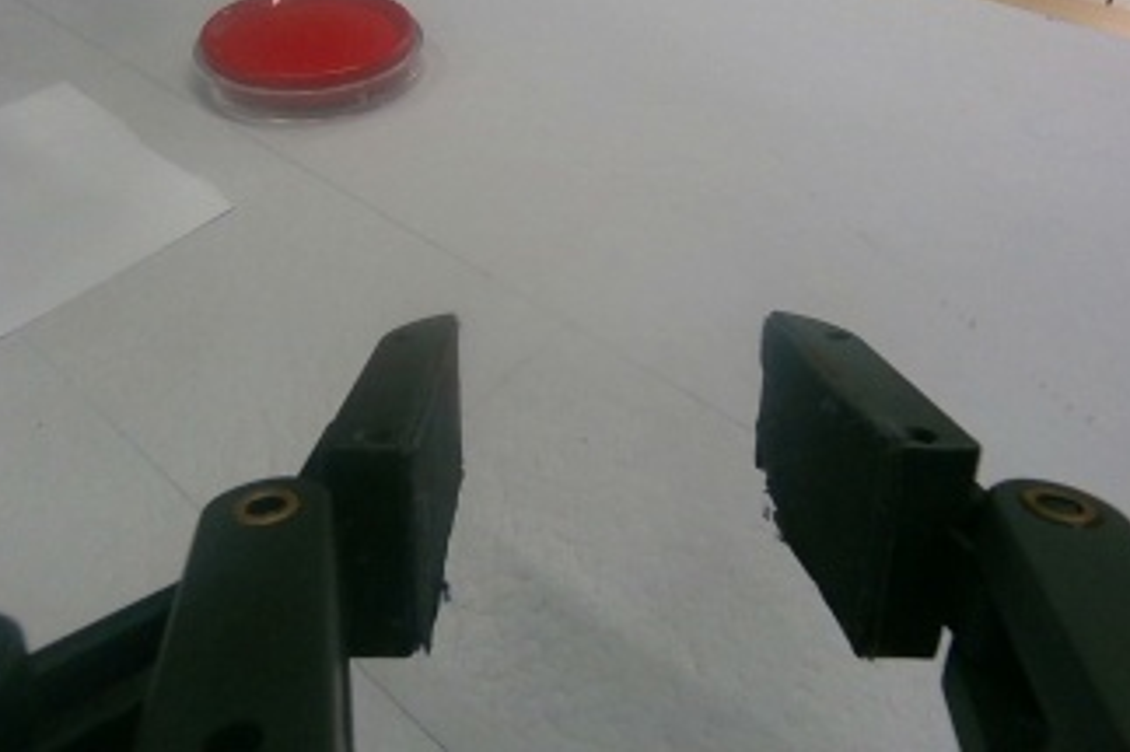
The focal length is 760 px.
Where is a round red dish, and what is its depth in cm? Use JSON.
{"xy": [306, 50], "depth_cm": 26.5}
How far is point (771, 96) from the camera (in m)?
0.28
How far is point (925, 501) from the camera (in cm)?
7.0
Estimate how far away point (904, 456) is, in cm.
6.9
